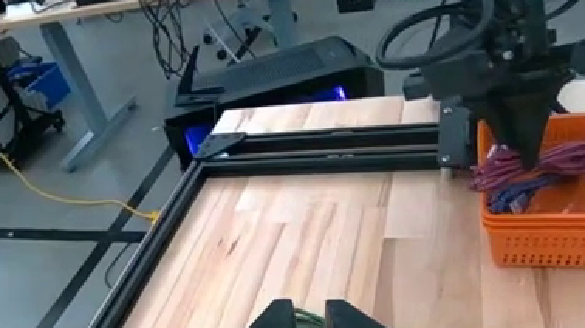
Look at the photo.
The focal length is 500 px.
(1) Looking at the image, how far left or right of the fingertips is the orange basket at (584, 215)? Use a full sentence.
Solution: To be in line with the orange basket at (584, 215), the fingertips should slide 9.2 in to the right.
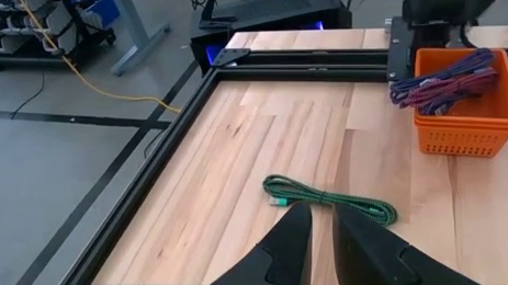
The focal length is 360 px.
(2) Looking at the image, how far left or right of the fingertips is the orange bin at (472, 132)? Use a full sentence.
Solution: To be in line with the orange bin at (472, 132), the fingertips should slide 7.8 in to the right.
